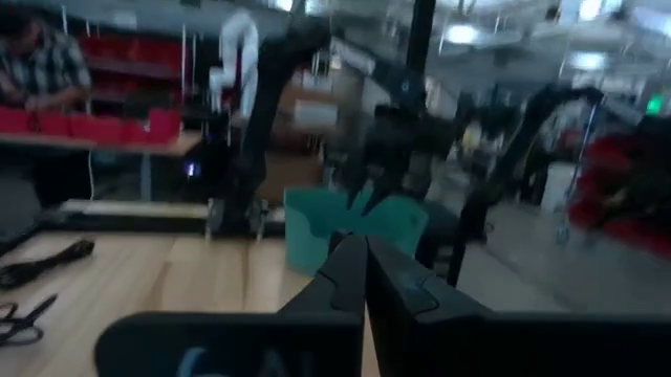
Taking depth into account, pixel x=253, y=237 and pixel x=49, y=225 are 0.4 metres apart.
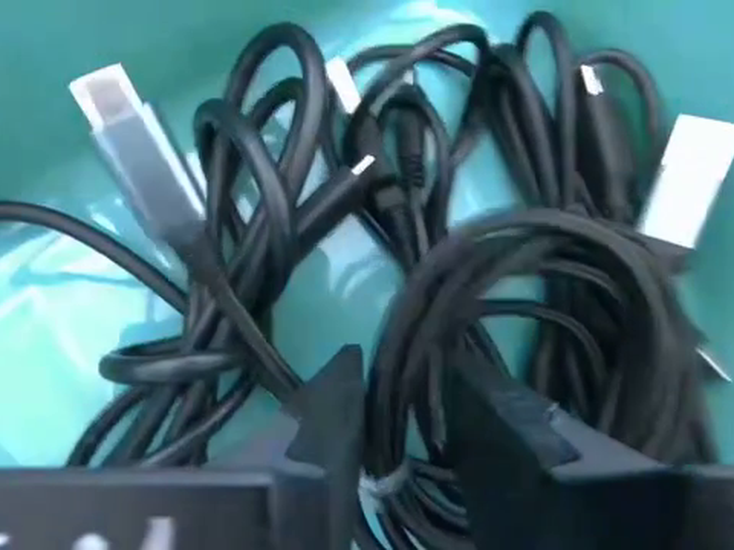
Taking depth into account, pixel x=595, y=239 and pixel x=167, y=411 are 0.1 metres apart.
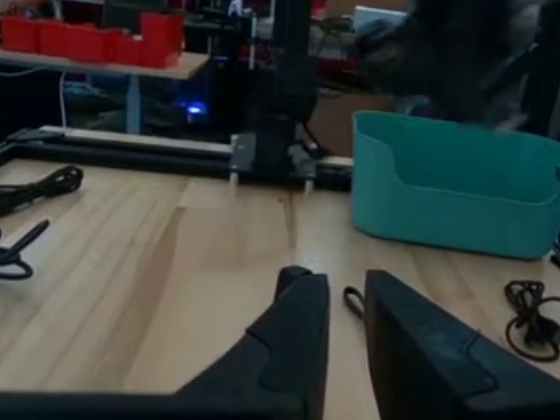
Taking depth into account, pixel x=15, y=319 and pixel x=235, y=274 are 0.2 metres apart.
